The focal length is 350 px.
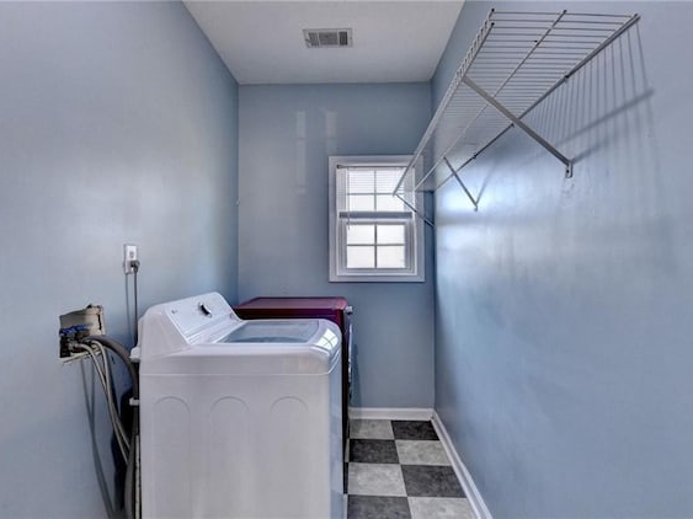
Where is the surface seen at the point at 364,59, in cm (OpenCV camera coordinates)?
(13, -138, 238)

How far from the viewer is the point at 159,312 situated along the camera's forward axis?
4.06 feet

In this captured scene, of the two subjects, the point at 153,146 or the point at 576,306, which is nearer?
the point at 576,306

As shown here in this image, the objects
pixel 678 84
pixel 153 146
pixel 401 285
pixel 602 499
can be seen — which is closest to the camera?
pixel 678 84

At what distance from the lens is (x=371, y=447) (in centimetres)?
230

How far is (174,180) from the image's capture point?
5.86 ft

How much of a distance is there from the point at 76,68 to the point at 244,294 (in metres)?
1.81

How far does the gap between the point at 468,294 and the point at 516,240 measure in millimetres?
607

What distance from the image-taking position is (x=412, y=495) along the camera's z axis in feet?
6.08

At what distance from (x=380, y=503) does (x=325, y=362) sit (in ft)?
3.76

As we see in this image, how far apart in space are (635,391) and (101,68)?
185 centimetres

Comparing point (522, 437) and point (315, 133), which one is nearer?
point (522, 437)

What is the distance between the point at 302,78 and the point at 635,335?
8.64 feet

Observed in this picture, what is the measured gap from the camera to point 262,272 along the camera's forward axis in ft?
8.94

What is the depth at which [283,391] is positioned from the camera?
3.79ft

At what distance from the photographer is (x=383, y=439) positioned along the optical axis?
2391 millimetres

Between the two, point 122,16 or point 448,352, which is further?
point 448,352

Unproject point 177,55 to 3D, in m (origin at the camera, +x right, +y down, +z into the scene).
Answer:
(-0.87, -1.05, 1.82)

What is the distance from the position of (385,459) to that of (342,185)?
1.95 metres

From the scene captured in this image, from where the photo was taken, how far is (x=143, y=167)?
1.53 meters

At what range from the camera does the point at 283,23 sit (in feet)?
6.70

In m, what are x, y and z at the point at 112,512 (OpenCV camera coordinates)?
(-0.84, 0.91, 1.28)

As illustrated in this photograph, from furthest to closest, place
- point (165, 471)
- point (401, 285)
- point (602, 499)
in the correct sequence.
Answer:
point (401, 285) → point (165, 471) → point (602, 499)
